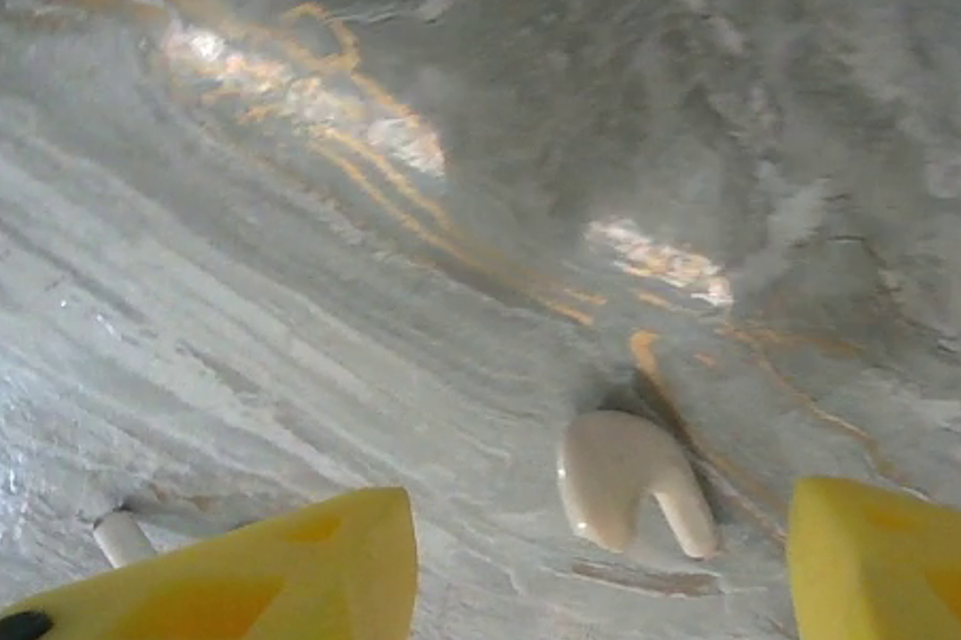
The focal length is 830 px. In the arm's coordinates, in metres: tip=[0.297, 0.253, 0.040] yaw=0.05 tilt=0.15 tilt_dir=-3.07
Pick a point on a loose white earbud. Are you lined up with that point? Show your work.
Loose white earbud: pixel (632, 479)
Spot straight below the gripper: (627, 381)
Error right in the image ≈ 0.001 m
Error up in the image ≈ -0.010 m
Image right, in the arm's axes = (cos(yaw), sin(yaw)) = (cos(0.05), sin(0.05)) = (0.999, 0.050)
Image up, in the arm's axes = (-sin(yaw), cos(yaw)) = (-0.050, 0.999)
Move = error right × image right + error up × image up = 0.001 × (0.999, 0.050) + (-0.010) × (-0.050, 0.999) = (0.001, -0.010) m
Goal = tip + move = (0.297, 0.253) + (0.001, -0.010) = (0.298, 0.243) m
Length of the move = √(0.001² + (-0.010)²) = 0.010 m
Lined up (within 0.02 m)? 0.010 < 0.02, so yes
